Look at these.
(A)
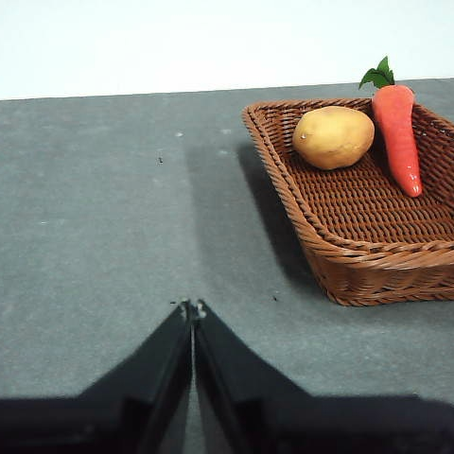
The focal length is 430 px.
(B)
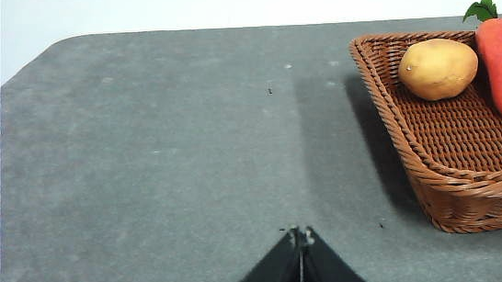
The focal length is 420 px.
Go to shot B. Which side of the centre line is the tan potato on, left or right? Right
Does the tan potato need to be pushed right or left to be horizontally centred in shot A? Left
